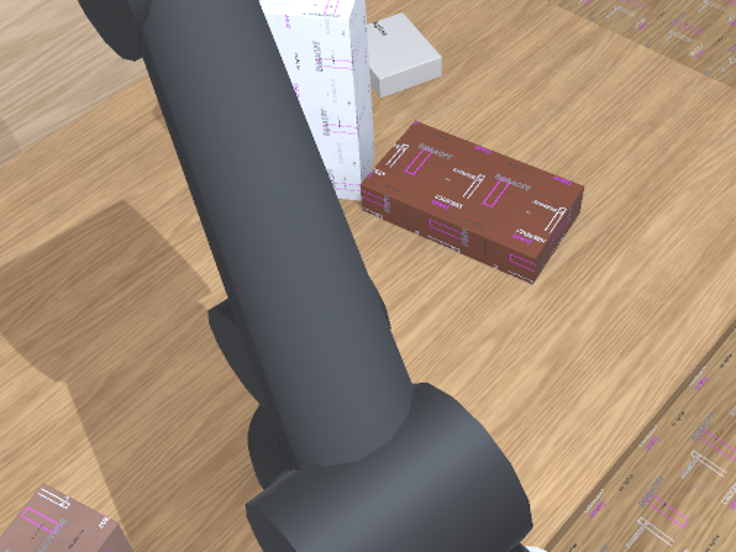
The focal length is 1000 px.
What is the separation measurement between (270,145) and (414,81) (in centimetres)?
63.6

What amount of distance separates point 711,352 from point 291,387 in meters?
0.54

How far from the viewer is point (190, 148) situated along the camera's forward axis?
17.35 inches

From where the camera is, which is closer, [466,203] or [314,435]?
[314,435]

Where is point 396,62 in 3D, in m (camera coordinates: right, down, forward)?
(0.030, -0.223, 1.033)

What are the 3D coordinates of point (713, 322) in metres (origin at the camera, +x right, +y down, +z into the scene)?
(0.292, 0.039, 0.839)

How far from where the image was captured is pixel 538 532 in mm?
730

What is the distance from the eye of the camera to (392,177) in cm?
91.3

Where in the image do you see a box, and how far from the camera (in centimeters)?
(472,200), 89.0 centimeters

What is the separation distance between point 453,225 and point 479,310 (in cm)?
7.9

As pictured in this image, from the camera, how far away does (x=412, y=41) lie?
3.456ft

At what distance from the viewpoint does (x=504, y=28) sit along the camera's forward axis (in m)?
1.10

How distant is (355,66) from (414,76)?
0.21 metres

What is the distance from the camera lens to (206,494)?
2.503 feet

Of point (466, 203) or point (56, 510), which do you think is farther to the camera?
point (466, 203)

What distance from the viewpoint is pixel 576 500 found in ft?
2.44

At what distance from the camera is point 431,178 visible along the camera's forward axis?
0.91 metres
